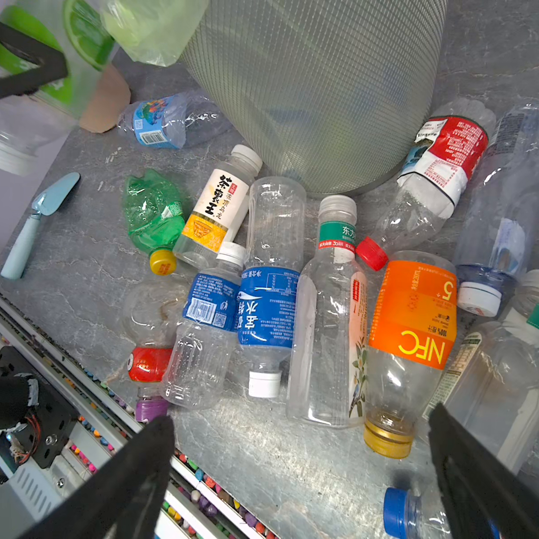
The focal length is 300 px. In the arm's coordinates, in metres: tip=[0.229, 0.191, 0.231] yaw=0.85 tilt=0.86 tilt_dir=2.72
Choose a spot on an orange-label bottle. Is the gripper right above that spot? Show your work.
Orange-label bottle: pixel (414, 317)
Going straight down, the gripper lands at: (369, 395)
Gap right in the picture ≈ 0.044 m
Gap up in the picture ≈ 0.057 m
Picture right, in the arm's axes = (cos(yaw), sin(yaw)) = (cos(0.85), sin(0.85)) = (0.660, 0.751)
Picture up, in the arm's axes = (-sin(yaw), cos(yaw)) = (-0.751, 0.660)
Move = gap right * picture right + gap up * picture up = 0.044 * (0.660, 0.751) + 0.057 * (-0.751, 0.660) = (-0.014, 0.071) m
Target = tip + move = (0.229, 0.191) + (-0.014, 0.071) = (0.215, 0.262) m
Length of the move = sqrt((-0.014)^2 + 0.071^2) = 0.072 m
Lined up (within 0.02 m)? 0.072 >= 0.02, so no
